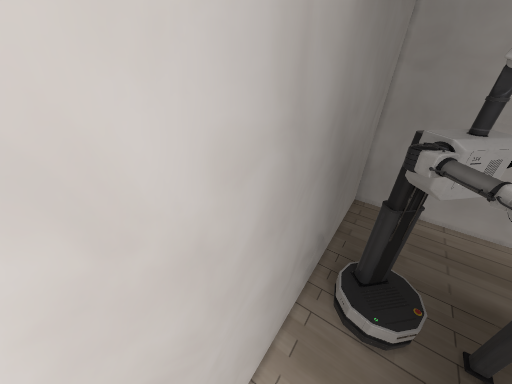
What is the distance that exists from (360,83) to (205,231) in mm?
1243

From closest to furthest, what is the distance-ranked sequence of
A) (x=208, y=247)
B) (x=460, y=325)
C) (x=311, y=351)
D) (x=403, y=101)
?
1. (x=208, y=247)
2. (x=311, y=351)
3. (x=460, y=325)
4. (x=403, y=101)

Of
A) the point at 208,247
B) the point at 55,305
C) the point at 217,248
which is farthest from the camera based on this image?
the point at 217,248

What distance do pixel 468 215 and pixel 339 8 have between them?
283.1 centimetres

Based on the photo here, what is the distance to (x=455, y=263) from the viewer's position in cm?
205.7

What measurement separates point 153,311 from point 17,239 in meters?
0.274

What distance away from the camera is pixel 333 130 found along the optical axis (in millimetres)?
1050

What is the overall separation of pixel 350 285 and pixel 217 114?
161.1cm

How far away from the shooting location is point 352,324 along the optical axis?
1443 mm

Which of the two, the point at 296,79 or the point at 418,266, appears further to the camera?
the point at 418,266

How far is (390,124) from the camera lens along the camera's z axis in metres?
2.424

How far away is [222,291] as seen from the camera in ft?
2.043

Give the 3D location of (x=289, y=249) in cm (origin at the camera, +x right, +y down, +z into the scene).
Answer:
(17.1, 29.4, 107.2)

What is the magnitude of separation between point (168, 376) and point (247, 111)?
2.221ft

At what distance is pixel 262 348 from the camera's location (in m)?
1.265

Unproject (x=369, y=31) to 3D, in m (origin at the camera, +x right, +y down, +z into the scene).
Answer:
(0.555, -0.785, 1.024)

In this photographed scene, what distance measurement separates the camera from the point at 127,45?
0.800 feet

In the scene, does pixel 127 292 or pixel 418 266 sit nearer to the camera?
pixel 127 292

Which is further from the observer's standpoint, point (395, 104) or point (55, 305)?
point (395, 104)

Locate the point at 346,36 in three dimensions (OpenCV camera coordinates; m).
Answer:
(0.344, -0.591, 0.797)

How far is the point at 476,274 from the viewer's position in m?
1.950

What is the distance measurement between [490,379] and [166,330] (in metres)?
1.977

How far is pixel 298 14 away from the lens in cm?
50.0
